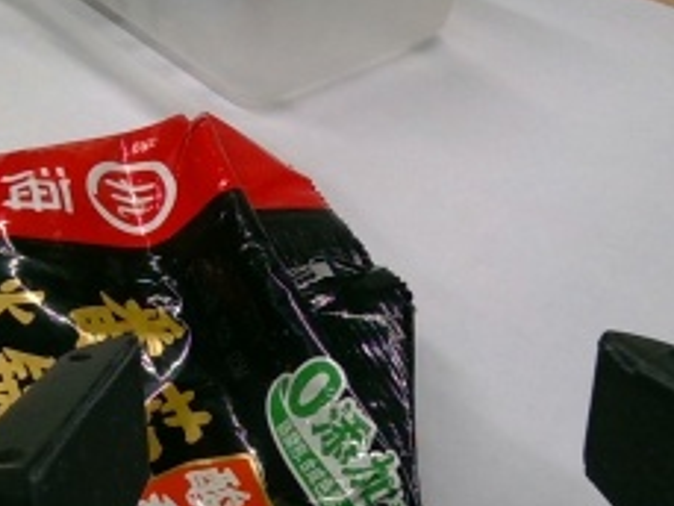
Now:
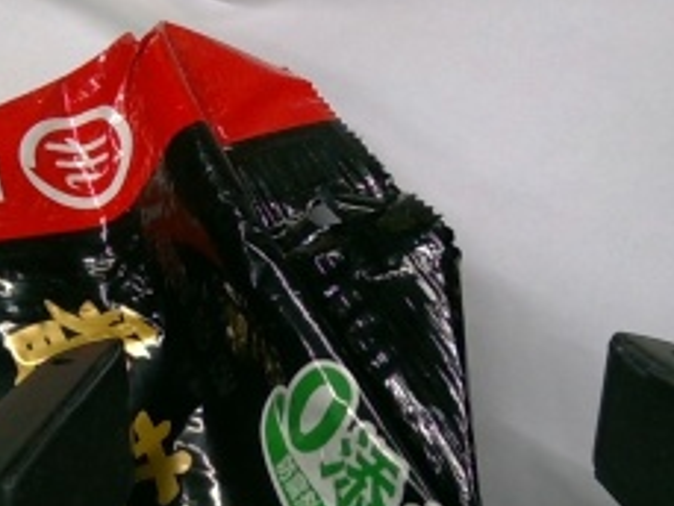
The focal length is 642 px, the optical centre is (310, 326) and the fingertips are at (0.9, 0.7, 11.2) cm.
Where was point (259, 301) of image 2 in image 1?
[272, 316]
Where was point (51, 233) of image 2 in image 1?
[105, 245]
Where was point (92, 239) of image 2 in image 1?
[139, 255]
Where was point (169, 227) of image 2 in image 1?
[201, 258]
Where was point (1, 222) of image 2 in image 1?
[69, 228]
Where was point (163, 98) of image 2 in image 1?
[208, 167]
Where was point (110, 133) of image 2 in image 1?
[157, 182]
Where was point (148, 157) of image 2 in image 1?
[190, 206]
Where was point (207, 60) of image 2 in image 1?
[240, 147]
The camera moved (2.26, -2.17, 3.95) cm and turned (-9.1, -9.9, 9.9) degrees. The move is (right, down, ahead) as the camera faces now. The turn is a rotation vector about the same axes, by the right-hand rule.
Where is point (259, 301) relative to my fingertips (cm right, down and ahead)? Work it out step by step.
Same point in image 1: (272, 316)
Lens distortion: small
With the camera's turn undone = (272, 316) rotated by (9.1, 9.9, -9.9) degrees = (373, 210)
Shift in x = 373 - 259 = 114 px
Pixels from centre = 373 - 310 = 63 px
Depth = (focal length * move right - pixels from centre * move ahead) / shift = (642 * 2.26 - 63 * 3.95) / 114 = (1450.92 - 248.85) / 114 = 1202.07 / 114 = 10.5 cm
Right of the camera = (x - centre x) * depth / focal length = (259 - 310) * 10.5 / 642 = -0.8 cm
Down from the camera = (y - centre y) * depth / focal length = (301 - 326) * 10.5 / 642 = -0.4 cm
Offset = (right, down, depth) - fingertips = (-0.8, -0.4, 10.5) - (0.9, 0.7, 11.2) = (-1.7, -1.1, -0.7) cm
Would closing now pinch that exact spot? maybe
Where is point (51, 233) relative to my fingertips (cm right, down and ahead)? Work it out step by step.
Same point in image 1: (105, 245)
Lens distortion: small
With the camera's turn undone = (105, 245) rotated by (9.1, 9.9, -9.9) degrees = (198, 171)
Shift in x = 198 - 51 = 147 px
Pixels from centre = 198 - 310 = -112 px
Depth = (focal length * move right - pixels from centre * move ahead) / shift = (642 * 2.26 - (-112) * 3.95) / 147 = (1450.92 - (-442.4)) / 147 = 1893.32 / 147 = 12.9 cm
Right of the camera = (x - centre x) * depth / focal length = (51 - 310) * 12.9 / 642 = -5.2 cm
Down from the camera = (y - centre y) * depth / focal length = (233 - 326) * 12.9 / 642 = -1.9 cm
Offset = (right, down, depth) - fingertips = (-5.2, -1.9, 12.9) - (0.9, 0.7, 11.2) = (-6.1, -2.6, 1.7) cm
Would closing now pinch that exact spot? no
